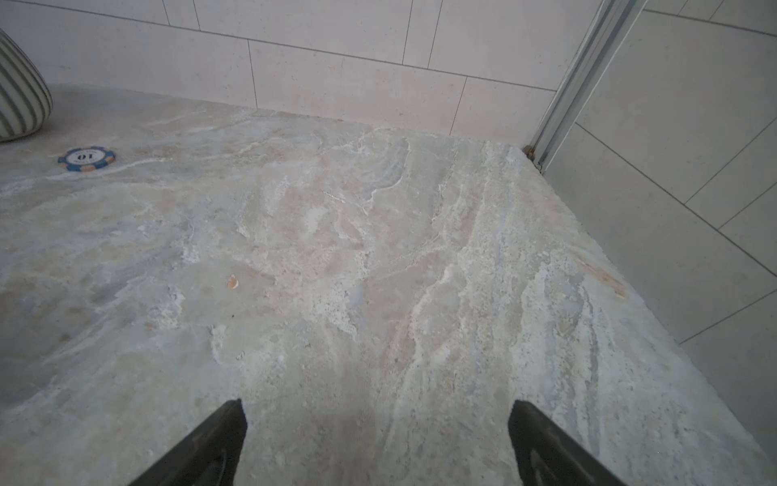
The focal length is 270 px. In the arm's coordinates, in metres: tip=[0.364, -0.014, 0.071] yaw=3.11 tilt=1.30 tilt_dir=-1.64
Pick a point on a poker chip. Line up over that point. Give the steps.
Poker chip: pixel (86, 159)
Going straight down, the gripper lands at: (356, 466)
Offset right in the image ≈ -0.267 m
Offset up in the image ≈ 0.223 m
Image right, in the arm's axes = (cos(yaw), sin(yaw)) = (cos(3.11), sin(3.11)) = (-1.000, 0.032)
Image up, in the arm's axes = (-sin(yaw), cos(yaw)) = (-0.032, -1.000)
Move = offset right × image right + offset up × image up = -0.267 × (-1.000, 0.032) + 0.223 × (-0.032, -1.000) = (0.260, -0.232) m
Goal = tip + move = (0.364, -0.014) + (0.260, -0.232) = (0.624, -0.246) m
Distance to move = √(0.260² + (-0.232)²) = 0.348 m
Lined up before moving (within 0.02 m)? 0.348 ≥ 0.02, so no
